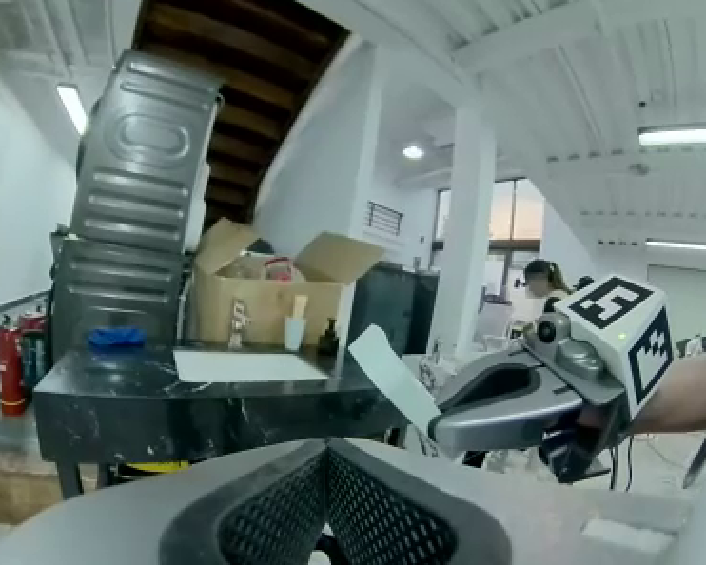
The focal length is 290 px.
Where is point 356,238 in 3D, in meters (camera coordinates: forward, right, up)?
(1.568, 0.022, 0.241)

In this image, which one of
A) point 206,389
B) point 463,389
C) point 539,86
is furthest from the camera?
point 539,86

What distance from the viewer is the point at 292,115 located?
2.00 metres

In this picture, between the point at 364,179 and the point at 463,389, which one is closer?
the point at 463,389

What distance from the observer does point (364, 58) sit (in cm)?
162.7

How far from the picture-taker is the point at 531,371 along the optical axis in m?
0.20

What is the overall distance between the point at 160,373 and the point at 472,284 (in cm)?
181.5

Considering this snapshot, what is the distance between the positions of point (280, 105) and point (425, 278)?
1684 mm

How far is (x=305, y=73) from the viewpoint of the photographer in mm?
1757

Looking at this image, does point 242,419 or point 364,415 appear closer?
point 242,419

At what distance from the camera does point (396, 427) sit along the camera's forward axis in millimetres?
840

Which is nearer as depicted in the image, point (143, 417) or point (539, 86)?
point (143, 417)

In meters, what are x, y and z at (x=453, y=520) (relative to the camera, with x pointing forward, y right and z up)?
(0.047, 0.022, -0.048)

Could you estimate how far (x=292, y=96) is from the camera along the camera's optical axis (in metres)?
1.94

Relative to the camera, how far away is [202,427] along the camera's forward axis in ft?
1.64

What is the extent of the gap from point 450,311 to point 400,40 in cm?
175.7

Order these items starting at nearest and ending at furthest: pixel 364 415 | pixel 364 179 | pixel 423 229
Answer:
pixel 364 415 < pixel 364 179 < pixel 423 229

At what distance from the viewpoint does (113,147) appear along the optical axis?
2.836 feet

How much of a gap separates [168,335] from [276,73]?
1.86 meters

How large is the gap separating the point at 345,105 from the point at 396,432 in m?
1.88

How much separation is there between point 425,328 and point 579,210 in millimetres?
3451

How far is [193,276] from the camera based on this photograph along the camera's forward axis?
118.4 cm

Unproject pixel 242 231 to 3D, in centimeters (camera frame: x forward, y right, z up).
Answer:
(115.1, -46.3, 22.1)
